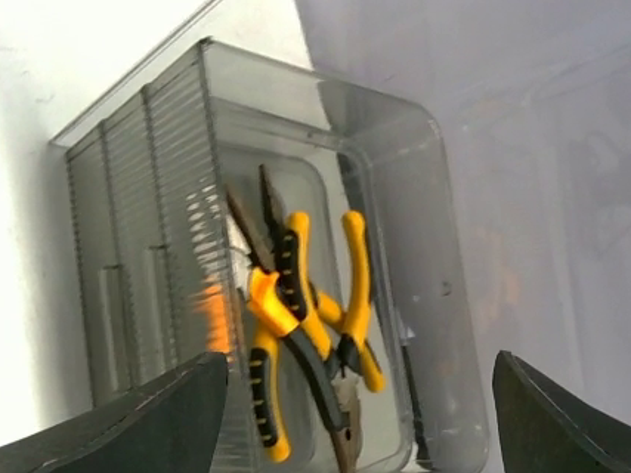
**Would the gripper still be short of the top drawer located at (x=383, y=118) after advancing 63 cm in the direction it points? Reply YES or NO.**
NO

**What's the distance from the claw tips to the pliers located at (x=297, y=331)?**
approx. 15.9 cm

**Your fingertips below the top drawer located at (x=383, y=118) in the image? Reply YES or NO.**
YES

